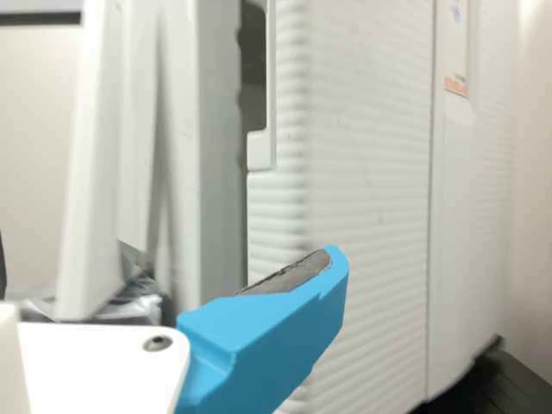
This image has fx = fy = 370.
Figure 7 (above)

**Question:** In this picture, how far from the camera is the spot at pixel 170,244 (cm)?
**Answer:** about 30.1 centimeters

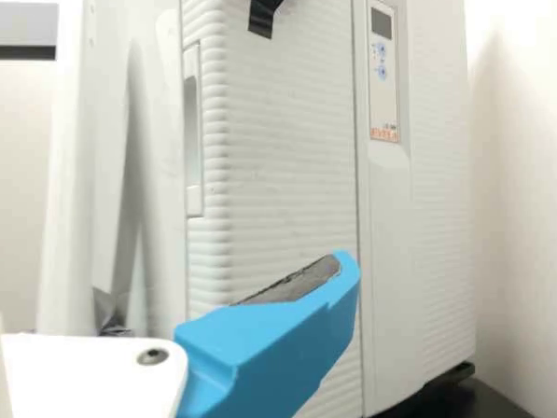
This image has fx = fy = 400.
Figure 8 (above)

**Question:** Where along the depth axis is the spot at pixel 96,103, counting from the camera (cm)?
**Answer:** about 30.4 centimeters

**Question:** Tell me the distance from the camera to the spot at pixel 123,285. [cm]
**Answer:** about 32.9 centimeters

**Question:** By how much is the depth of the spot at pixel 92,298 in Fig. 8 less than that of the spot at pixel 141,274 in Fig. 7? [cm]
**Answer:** 4.5 centimeters

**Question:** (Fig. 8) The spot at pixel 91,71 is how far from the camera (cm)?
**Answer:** about 30.2 centimeters

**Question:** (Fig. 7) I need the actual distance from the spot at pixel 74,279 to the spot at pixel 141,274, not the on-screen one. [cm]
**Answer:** about 9.5 centimeters

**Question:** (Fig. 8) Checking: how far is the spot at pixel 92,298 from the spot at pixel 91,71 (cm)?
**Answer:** about 16.4 centimeters

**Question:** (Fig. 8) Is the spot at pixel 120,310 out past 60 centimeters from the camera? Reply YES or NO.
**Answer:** NO

